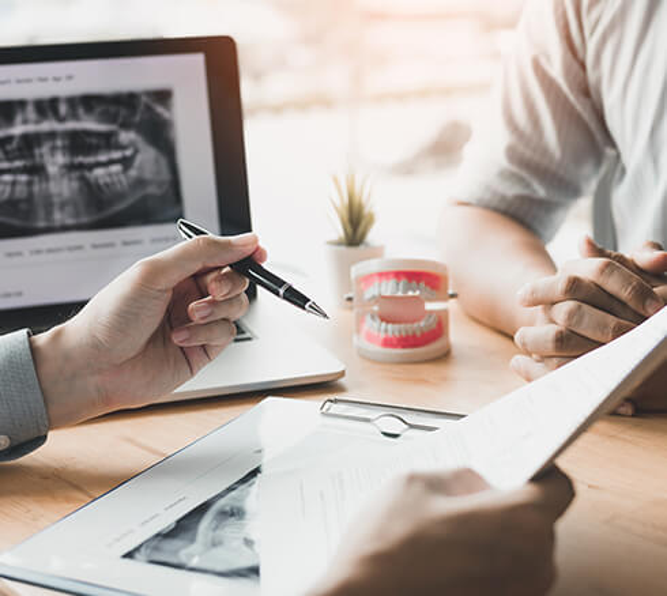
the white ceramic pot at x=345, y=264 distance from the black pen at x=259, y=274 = 11.2 inches
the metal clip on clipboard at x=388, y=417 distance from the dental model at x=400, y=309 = 6.7 inches
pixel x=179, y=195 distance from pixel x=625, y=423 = 17.5 inches
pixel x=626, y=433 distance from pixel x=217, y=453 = 11.3 inches
